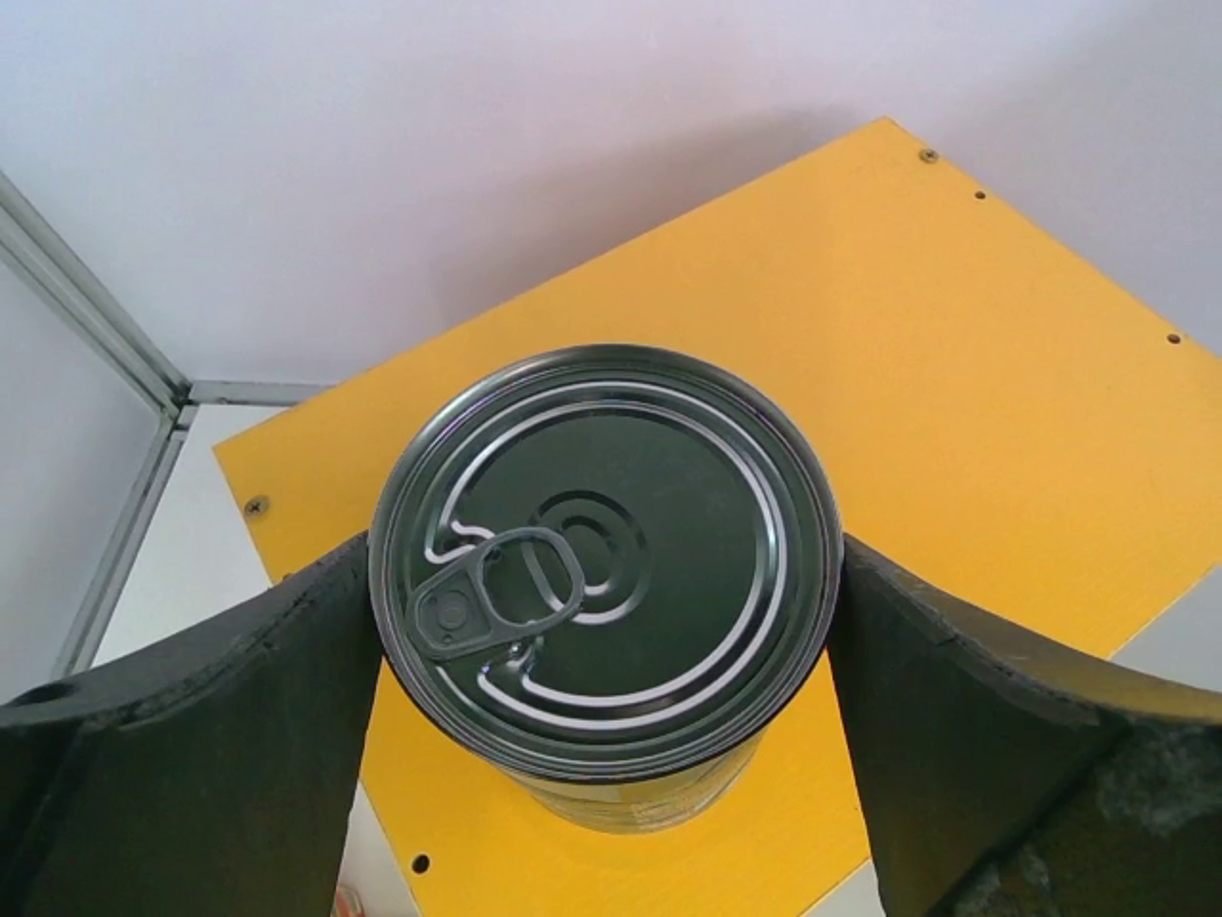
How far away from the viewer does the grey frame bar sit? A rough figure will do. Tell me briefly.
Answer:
The grey frame bar sits about 25 inches away.
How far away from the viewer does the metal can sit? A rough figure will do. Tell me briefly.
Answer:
The metal can sits about 5 inches away.
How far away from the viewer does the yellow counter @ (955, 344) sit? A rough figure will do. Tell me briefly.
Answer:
The yellow counter sits about 12 inches away.
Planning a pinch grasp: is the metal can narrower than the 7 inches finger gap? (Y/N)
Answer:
Y.
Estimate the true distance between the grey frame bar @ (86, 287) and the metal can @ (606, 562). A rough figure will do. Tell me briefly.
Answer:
Close to 27 inches.
